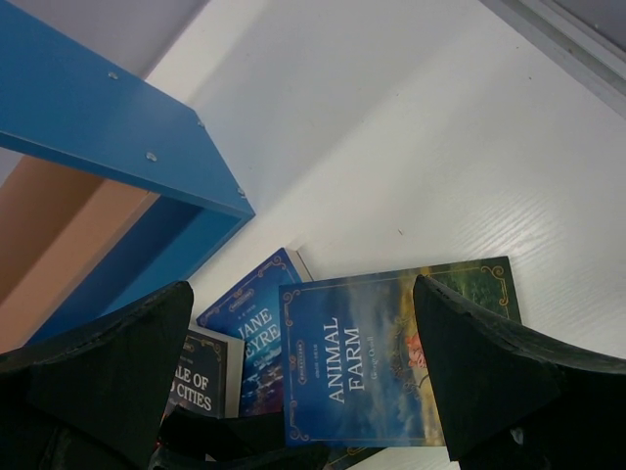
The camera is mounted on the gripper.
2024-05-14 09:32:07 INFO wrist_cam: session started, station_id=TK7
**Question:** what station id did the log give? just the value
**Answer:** TK7

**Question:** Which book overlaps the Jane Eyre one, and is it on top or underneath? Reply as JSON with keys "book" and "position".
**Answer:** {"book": "Animal Farm", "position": "on top"}

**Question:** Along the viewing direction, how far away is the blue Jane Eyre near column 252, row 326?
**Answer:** 39.2 cm.

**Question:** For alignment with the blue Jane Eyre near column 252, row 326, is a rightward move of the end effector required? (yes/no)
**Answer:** No.

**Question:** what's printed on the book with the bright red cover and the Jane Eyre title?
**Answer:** The Jane Eyre cover is blue, not red, and its title is in white lettering.

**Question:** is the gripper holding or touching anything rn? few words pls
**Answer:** Can't tell for sure; books are near the fingers

